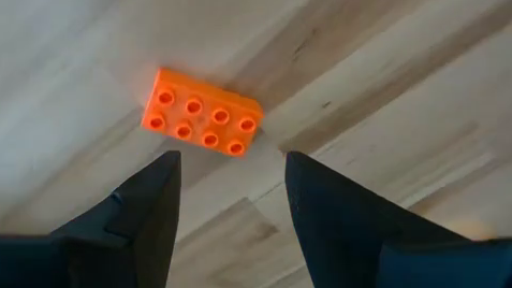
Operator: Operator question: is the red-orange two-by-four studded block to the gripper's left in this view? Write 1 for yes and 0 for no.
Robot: 1
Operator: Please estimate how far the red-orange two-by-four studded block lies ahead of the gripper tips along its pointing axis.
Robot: About 8.0 cm along the axis.
